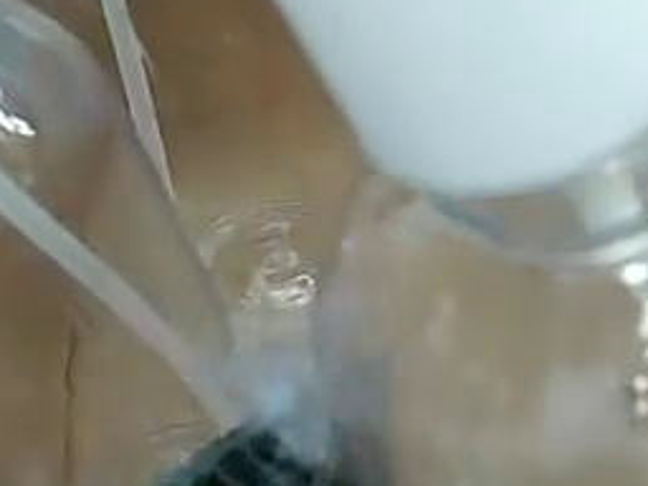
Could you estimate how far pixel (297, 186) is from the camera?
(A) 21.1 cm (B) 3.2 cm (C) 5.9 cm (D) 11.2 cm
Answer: (A)
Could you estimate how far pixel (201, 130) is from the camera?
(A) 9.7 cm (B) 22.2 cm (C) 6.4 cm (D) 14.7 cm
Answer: (B)
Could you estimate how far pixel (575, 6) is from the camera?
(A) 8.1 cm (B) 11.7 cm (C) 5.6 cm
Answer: (C)
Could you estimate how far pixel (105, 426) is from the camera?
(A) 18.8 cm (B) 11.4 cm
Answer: (A)
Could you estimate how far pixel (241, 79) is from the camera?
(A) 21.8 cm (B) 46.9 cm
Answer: (A)
